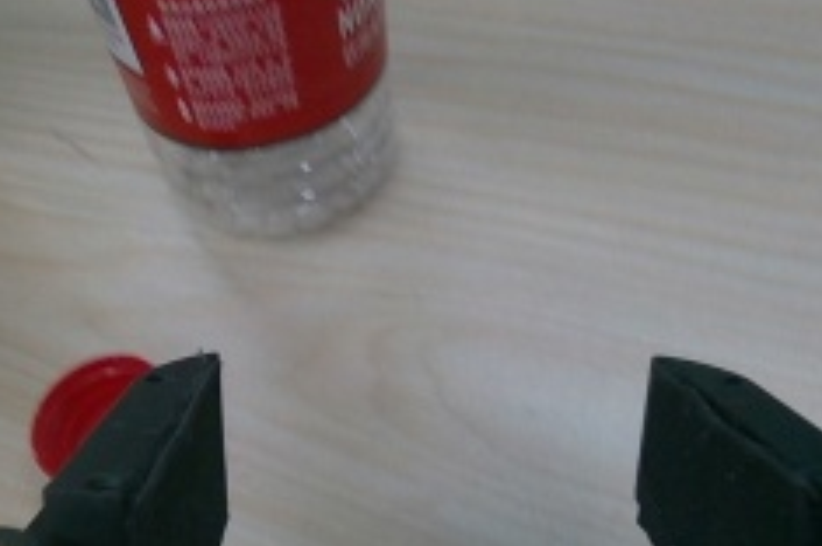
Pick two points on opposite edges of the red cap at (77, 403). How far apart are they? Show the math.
Actual size ≈ 2.9 cm
Opposite edges: (31, 456), (121, 353)
Size in the image = sqrt((121 - 31)^2 + (456 - 353)^2) = 137 px
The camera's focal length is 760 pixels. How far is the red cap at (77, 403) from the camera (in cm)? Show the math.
Depth = focal length * actual size / size in the image = 760 * 2.9 / 137 = 16.1 cm
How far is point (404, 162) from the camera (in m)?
0.209
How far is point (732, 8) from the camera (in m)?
0.226
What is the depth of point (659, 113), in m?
0.208
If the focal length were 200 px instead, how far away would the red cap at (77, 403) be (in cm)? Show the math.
Depth = focal length * actual size / size in the image = 200 * 2.9 / 137 = 4.2 cm
